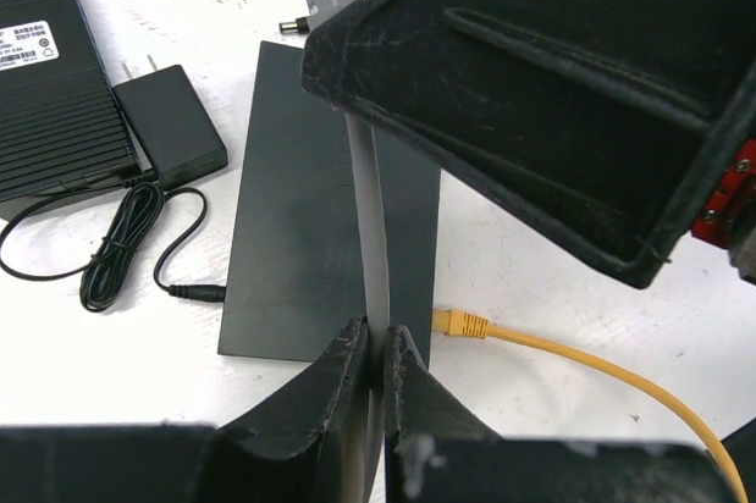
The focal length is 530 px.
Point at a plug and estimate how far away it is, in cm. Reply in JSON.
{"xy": [167, 117], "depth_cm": 25.1}
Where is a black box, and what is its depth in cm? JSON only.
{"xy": [42, 133], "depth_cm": 23.7}
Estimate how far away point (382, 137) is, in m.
0.274
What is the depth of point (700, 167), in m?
0.072
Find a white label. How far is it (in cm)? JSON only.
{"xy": [16, 47], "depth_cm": 24.2}
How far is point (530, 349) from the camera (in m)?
0.297
